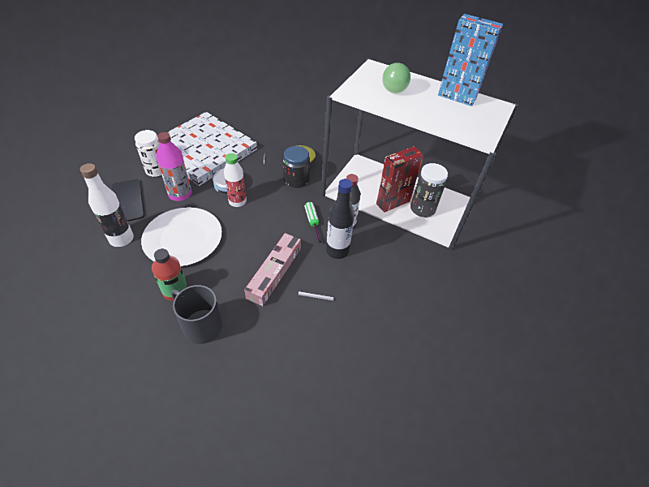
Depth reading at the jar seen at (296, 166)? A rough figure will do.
About 1182 millimeters

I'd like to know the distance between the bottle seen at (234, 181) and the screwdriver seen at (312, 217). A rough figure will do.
About 225 millimeters

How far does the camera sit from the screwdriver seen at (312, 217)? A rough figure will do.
About 1137 millimeters

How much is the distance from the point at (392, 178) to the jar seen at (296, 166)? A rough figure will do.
About 271 millimeters

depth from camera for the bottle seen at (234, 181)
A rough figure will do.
About 1112 millimeters

